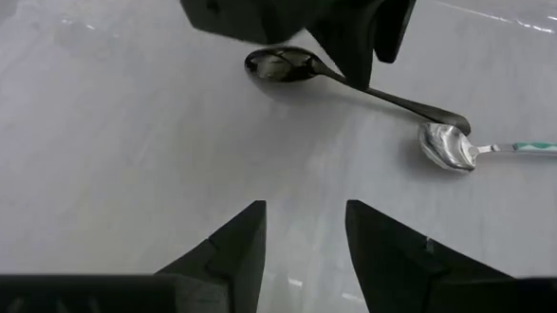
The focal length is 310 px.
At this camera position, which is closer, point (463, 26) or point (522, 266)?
point (522, 266)

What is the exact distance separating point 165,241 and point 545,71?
33.7 centimetres

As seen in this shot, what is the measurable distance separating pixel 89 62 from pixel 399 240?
21.9 centimetres

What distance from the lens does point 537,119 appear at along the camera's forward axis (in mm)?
241

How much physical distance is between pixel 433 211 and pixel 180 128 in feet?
0.537

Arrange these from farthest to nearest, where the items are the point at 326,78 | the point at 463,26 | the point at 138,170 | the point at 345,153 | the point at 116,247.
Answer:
the point at 463,26 > the point at 326,78 > the point at 345,153 > the point at 138,170 > the point at 116,247

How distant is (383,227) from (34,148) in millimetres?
188

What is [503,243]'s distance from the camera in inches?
7.28

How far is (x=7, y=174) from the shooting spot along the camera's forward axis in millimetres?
160

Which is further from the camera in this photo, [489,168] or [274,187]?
[489,168]

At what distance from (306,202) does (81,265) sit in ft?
0.392

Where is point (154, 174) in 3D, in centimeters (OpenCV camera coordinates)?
(-7.1, 1.0, 17.3)

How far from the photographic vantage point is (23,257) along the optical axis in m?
0.143

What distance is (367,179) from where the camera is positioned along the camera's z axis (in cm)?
19.2

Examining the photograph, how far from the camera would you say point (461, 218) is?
0.189m

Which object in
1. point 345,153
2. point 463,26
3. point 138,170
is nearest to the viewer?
point 138,170

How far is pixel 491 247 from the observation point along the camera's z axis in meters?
0.182

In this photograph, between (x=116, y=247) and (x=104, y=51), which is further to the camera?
(x=104, y=51)

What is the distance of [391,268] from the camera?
73 mm

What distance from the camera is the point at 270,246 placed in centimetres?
16.3

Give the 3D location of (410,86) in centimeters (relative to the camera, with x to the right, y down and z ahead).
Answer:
(10.2, -5.4, 23.7)

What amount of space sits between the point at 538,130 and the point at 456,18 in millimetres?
127

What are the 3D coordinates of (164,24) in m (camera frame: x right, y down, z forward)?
(-0.086, -0.100, 0.230)
